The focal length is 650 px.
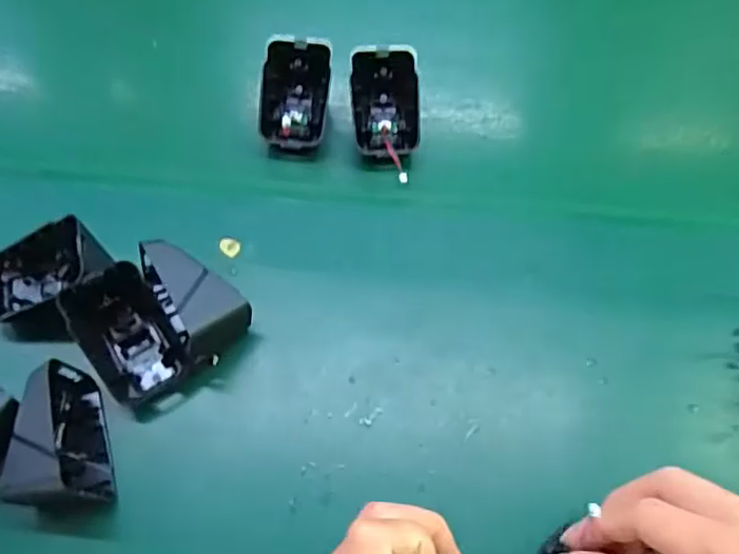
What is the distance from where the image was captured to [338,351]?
0.36m

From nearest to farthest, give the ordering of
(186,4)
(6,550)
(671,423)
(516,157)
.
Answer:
(6,550) → (671,423) → (516,157) → (186,4)

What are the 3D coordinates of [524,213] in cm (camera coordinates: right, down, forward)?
(10.0, -4.0, 42.5)

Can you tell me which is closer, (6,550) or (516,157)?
(6,550)

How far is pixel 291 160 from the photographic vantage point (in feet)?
1.45

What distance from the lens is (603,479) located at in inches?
13.04

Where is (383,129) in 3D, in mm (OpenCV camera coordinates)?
(9, -96, 435)

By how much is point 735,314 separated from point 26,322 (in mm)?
407

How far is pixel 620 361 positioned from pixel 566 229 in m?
0.10

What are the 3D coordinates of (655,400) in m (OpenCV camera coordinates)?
(0.157, 0.068, 0.353)

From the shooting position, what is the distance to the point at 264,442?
0.34 meters

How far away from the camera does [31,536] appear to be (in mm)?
313

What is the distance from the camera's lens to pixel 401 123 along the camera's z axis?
0.44 metres

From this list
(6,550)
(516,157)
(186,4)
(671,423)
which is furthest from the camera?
(186,4)

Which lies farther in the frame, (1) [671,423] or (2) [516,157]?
(2) [516,157]

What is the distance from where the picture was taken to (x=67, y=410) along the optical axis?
34.2 centimetres

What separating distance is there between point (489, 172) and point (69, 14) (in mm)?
566

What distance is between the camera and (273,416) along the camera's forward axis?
0.35m

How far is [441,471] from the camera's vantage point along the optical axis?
337 mm

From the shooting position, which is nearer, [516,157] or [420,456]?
[420,456]

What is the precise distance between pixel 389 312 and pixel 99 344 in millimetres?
158

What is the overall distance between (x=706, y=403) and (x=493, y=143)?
0.21 meters

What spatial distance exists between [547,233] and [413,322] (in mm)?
109
